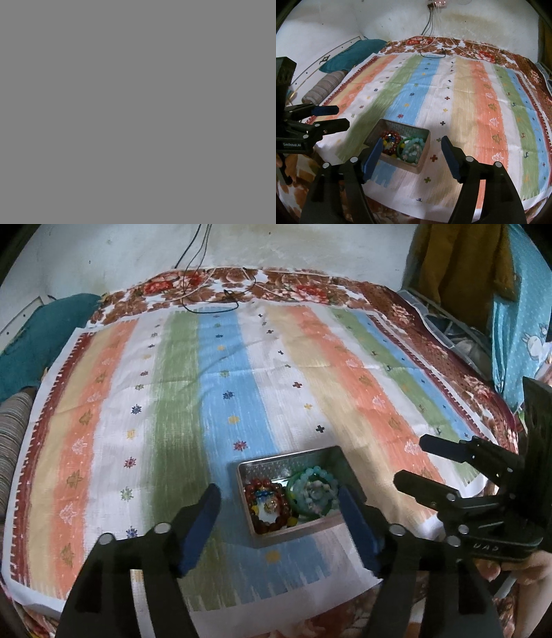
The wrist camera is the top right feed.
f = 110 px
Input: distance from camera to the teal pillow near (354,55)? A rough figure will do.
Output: Roughly 72 cm
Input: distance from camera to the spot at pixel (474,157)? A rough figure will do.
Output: Roughly 23 cm
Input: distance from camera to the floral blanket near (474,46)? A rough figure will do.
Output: Roughly 67 cm
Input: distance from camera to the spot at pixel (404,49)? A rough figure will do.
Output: Roughly 82 cm
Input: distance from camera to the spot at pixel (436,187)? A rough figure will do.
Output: Roughly 19 cm
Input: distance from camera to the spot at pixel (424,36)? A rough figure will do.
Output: Roughly 86 cm
